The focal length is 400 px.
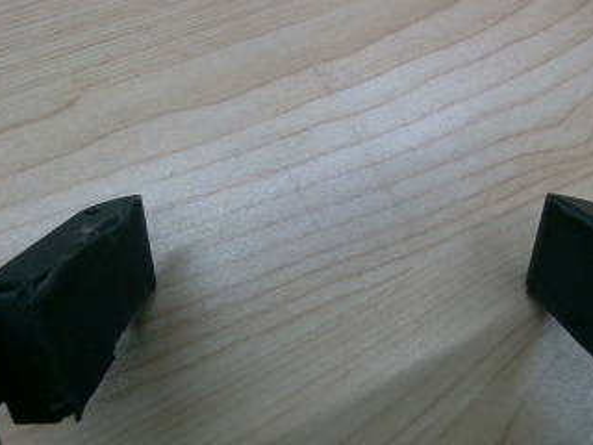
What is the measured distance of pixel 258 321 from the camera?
3.66 inches

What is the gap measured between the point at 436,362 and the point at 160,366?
0.061m

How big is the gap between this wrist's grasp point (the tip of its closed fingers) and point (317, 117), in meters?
0.033

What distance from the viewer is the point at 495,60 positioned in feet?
0.400

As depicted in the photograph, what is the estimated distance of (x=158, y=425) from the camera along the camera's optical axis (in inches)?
3.36

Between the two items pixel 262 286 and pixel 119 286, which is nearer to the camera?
pixel 119 286

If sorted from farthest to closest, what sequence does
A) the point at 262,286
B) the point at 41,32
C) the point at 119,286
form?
the point at 41,32
the point at 262,286
the point at 119,286

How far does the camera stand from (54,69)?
0.406 ft

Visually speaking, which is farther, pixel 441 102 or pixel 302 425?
pixel 441 102

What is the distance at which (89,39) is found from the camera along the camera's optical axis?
5.04 inches

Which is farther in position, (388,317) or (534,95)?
(534,95)

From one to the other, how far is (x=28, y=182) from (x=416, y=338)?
0.349 ft

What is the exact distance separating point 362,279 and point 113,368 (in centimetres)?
5.9

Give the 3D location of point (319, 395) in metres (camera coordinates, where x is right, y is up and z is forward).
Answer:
(0.005, -0.037, 0.087)

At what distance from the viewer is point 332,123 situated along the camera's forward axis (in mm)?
114

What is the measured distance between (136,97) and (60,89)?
0.076ft

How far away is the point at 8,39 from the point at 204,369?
0.120 meters

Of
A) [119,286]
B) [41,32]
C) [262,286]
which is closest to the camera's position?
[119,286]

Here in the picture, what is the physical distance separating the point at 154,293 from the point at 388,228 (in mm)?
59

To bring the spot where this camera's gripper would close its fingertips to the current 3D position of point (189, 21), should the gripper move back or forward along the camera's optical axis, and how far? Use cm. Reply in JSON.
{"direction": "forward", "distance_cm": 1.9}

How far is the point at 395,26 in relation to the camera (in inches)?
5.03

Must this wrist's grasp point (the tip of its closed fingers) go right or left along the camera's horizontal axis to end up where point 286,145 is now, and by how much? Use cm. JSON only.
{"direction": "left", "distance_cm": 1.7}

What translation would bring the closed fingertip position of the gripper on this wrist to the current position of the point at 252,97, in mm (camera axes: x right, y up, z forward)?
(-27, 39, 7)

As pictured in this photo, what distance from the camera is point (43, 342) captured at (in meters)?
0.058

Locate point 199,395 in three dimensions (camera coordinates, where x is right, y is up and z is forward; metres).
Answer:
(-0.021, -0.037, 0.087)

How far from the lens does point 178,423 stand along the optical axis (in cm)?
8.5

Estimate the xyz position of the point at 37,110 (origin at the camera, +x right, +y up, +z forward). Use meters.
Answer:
(-0.074, 0.032, 0.118)
